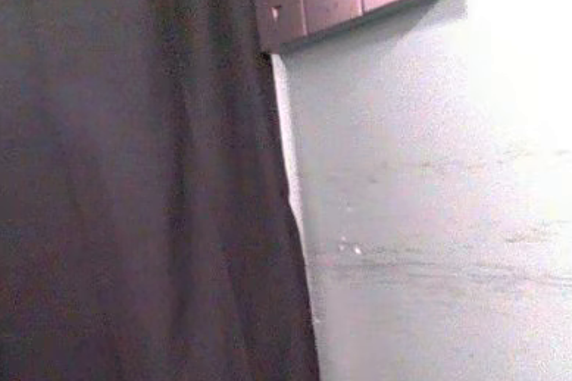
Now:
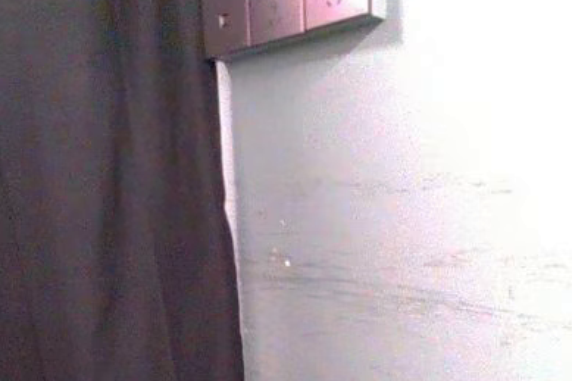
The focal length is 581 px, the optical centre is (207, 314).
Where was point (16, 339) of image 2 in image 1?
[95, 343]
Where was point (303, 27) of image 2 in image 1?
[361, 10]
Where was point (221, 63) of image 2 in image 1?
[276, 56]
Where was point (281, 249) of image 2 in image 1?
[350, 237]
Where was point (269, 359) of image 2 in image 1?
[344, 348]
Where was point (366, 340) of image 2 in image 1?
[446, 322]
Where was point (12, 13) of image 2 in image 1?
[72, 27]
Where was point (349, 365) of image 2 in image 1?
[429, 349]
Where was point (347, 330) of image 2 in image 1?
[425, 313]
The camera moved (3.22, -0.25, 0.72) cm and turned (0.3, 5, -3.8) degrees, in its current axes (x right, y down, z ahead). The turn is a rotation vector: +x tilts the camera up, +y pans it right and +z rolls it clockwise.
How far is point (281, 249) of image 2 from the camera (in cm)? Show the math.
In image 1: (350, 237)
Lens distortion: small
Corrected for the turn = (350, 237) rotated by (-0.3, -5, 3.8) degrees = (302, 249)
Shift in x = 302 - 281 = 21 px
Pixels from centre = 302 - 207 = 95 px
Depth = (focal length * move right - pixels from centre * move ahead) / shift = (581 * 3.22 - 95 * 0.72) / 21 = (1870.82 - 68.4) / 21 = 1802.42 / 21 = 85.8 cm
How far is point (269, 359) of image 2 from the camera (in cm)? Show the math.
In image 1: (344, 348)
Lens distortion: small
Corrected for the turn = (344, 348) rotated by (-0.3, -5, 3.8) degrees = (289, 358)
Shift in x = 289 - 269 = 20 px
Pixels from centre = 289 - 207 = 82 px
Depth = (focal length * move right - pixels from centre * move ahead) / shift = (581 * 3.22 - 82 * 0.72) / 20 = (1870.82 - 59.04) / 20 = 1811.78 / 20 = 90.6 cm
